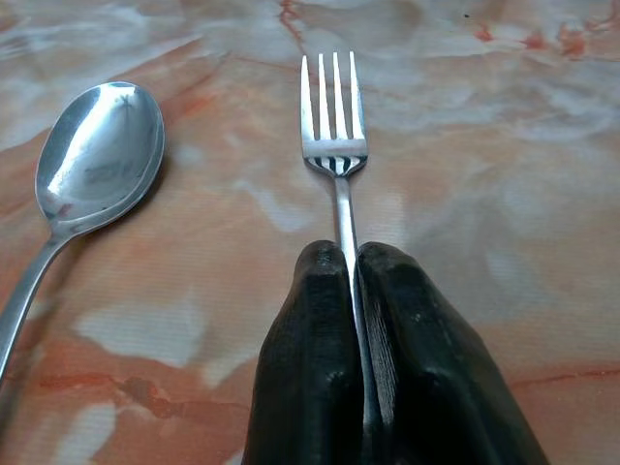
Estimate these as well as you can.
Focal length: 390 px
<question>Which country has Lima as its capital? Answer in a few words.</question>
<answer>Peru</answer>
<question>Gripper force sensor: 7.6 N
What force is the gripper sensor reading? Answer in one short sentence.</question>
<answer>The gripper force sensor reads 7.6 N.</answer>
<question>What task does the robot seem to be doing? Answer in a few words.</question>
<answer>Grasping a utensil by its handle</answer>
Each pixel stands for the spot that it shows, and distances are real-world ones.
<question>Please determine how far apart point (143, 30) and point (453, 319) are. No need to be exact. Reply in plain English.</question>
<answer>The 3D distance between point (143, 30) and point (453, 319) comes to 222 mm.</answer>
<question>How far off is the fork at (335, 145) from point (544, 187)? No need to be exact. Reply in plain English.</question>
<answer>The estimated distance from the fork at (335, 145) to point (544, 187) is 73 mm.</answer>
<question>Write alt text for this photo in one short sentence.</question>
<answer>A black two-fingered gripper closes around the handle of a metal fork, with a spoon lying to the left.</answer>
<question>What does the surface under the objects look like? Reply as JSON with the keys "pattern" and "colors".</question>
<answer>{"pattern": "marbled", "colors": ["orange", "white", "grey"]}</answer>
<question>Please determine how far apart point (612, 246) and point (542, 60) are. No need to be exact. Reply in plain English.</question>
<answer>Straight-line distance, point (612, 246) to point (542, 60): 110 mm.</answer>
